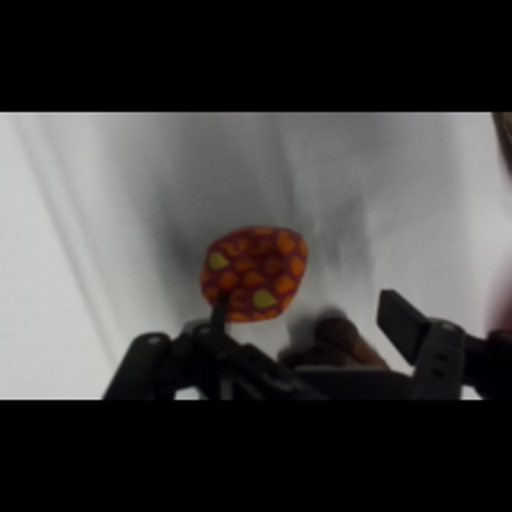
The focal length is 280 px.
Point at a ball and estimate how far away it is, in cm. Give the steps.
Pixel: (254, 273)
Edges: (202, 274), (302, 274)
Apparent size = 302 - 202 = 100 px
Real size ≈ 5.9 cm
Depth = focal length · real size / apparent size = 280 · 5.9 / 100 = 16.5 cm
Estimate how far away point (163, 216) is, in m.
0.194
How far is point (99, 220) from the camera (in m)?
0.191
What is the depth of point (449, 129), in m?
0.196
